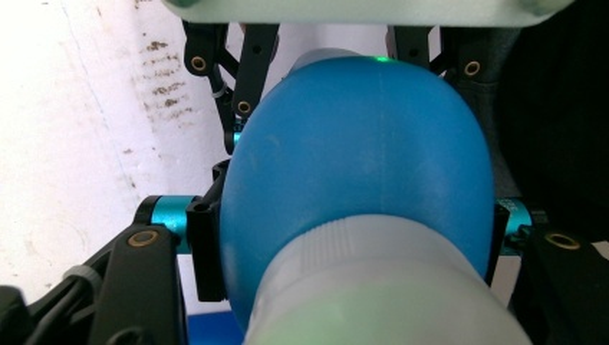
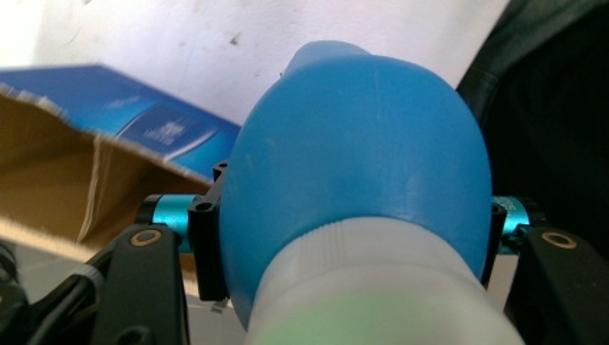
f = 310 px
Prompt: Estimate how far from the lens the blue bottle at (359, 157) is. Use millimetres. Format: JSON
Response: {"result_mm": 78}

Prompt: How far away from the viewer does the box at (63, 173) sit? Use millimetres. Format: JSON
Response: {"result_mm": 309}

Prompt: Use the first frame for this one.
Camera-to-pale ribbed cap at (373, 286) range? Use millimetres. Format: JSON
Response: {"result_mm": 52}

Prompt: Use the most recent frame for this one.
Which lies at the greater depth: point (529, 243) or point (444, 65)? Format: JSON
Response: {"result": "point (444, 65)"}

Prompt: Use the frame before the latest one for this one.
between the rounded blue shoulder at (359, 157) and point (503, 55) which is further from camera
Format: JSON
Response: {"result": "point (503, 55)"}

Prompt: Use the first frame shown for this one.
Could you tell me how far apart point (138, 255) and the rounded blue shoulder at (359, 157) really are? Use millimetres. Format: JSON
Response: {"result_mm": 59}

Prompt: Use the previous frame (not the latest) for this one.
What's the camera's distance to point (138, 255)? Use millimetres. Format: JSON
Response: {"result_mm": 75}

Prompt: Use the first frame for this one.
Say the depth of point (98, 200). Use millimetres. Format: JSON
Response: {"result_mm": 291}

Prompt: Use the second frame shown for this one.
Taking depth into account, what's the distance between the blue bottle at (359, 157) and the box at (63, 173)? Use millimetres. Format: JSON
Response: {"result_mm": 344}

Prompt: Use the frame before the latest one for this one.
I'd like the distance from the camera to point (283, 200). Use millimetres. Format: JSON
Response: {"result_mm": 79}

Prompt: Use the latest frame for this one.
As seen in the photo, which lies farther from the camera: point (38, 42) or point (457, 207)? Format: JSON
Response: {"result": "point (38, 42)"}

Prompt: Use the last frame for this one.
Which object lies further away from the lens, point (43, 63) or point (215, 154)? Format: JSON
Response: {"result": "point (43, 63)"}

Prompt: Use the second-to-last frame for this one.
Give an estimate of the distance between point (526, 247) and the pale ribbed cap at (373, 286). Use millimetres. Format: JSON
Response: {"result_mm": 57}

